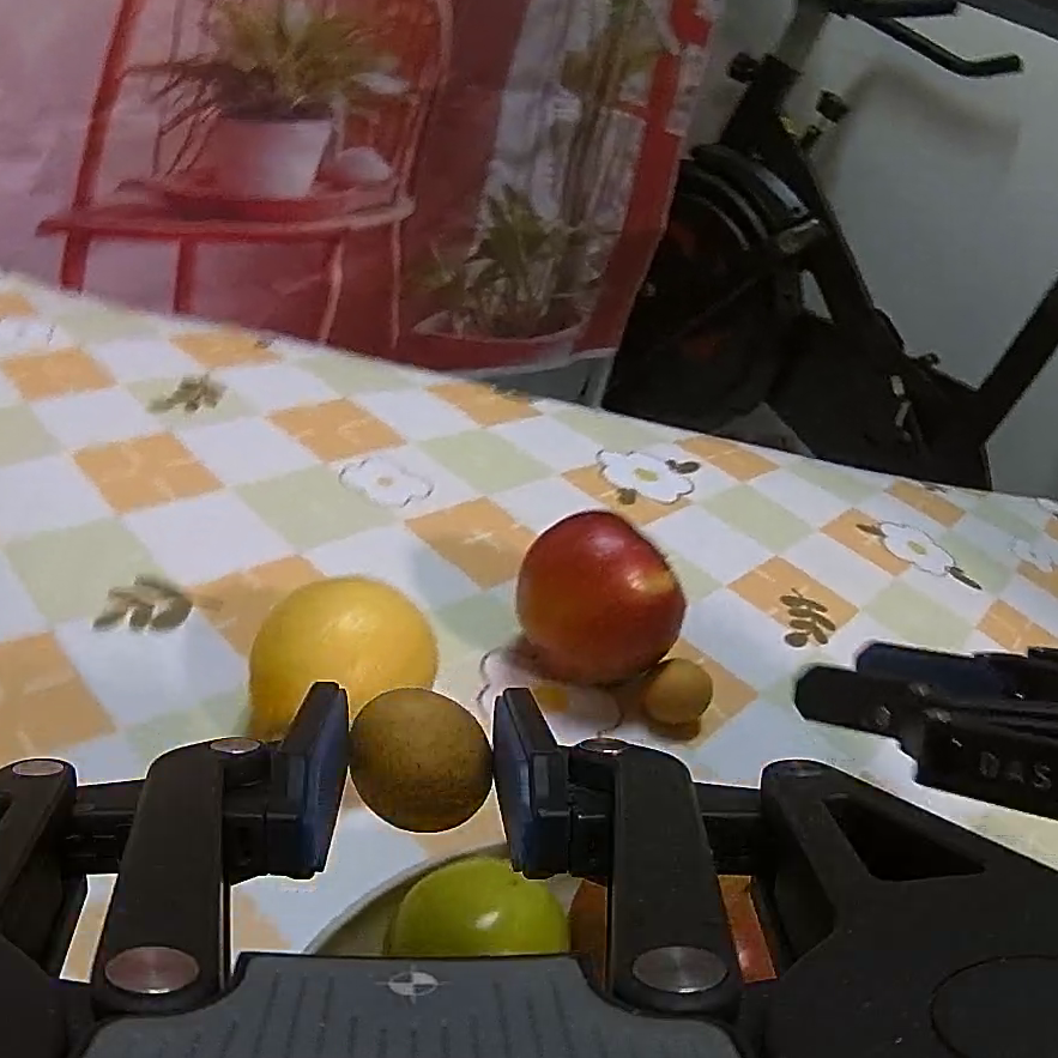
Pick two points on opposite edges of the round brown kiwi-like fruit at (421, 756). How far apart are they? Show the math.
True size: about 2.4 cm
Endpoints: (421, 689), (421, 833)
Size in the image = 833 - 689 = 144 px
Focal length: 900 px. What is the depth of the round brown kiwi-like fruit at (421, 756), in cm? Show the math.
Depth = focal length * true size / size in the image = 900 * 2.4 / 144 = 15.0 cm
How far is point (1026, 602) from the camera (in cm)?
45.0
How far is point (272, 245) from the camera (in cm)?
94.2
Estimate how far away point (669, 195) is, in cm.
130.1
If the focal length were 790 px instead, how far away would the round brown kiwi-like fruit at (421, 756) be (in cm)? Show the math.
Depth = focal length * true size / size in the image = 790 * 2.4 / 144 = 13.2 cm
